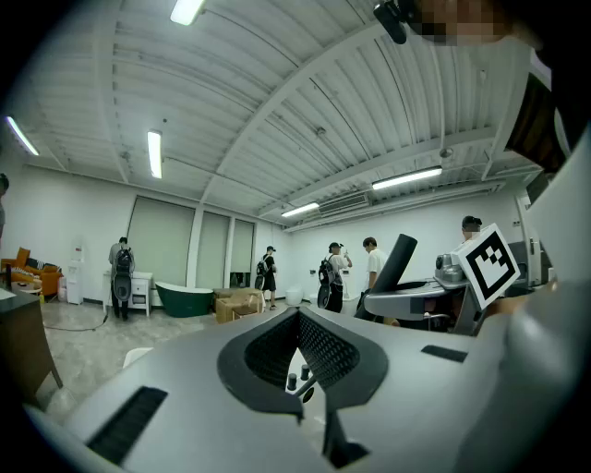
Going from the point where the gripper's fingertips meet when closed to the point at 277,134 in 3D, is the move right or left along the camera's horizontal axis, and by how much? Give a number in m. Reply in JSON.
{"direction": "left", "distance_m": 0.247}

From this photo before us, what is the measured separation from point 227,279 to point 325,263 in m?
2.75

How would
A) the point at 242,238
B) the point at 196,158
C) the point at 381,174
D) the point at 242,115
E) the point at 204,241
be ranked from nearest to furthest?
the point at 242,115
the point at 196,158
the point at 381,174
the point at 204,241
the point at 242,238

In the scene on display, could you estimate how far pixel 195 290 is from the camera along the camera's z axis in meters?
2.63

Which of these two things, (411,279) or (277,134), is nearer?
(277,134)

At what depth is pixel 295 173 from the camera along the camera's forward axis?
2556 mm

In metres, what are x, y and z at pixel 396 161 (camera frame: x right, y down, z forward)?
(1.556, -1.158, 1.705)

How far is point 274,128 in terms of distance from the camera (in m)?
1.57

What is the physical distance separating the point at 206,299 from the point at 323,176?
361.6 centimetres

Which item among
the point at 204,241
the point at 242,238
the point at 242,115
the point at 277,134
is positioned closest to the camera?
the point at 242,115

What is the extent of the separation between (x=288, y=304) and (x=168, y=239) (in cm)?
379.6

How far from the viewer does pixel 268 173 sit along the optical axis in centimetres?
255.5

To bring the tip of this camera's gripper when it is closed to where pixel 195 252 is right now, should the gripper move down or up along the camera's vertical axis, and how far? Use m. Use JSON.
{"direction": "down", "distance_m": 0.350}

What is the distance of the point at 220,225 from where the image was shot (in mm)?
3724

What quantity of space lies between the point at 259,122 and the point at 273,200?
242.1cm

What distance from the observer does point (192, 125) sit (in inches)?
51.92

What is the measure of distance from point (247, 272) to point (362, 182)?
4.01 metres

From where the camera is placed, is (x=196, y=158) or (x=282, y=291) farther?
(x=282, y=291)

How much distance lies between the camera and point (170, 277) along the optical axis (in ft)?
8.67

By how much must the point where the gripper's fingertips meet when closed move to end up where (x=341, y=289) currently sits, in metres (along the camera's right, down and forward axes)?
(0.851, 0.930, 2.319)

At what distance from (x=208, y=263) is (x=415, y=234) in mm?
5218

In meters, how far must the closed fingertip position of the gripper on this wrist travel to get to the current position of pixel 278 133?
2.14

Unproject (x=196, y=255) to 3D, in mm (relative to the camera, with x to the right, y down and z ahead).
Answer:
(-2491, 473, 3088)

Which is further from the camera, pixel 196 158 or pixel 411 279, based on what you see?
pixel 411 279

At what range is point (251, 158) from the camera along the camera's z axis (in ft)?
6.98

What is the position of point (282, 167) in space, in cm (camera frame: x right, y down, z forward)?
(-23.2, -126.1, 238.5)

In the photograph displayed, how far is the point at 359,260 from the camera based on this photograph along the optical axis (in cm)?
345.4
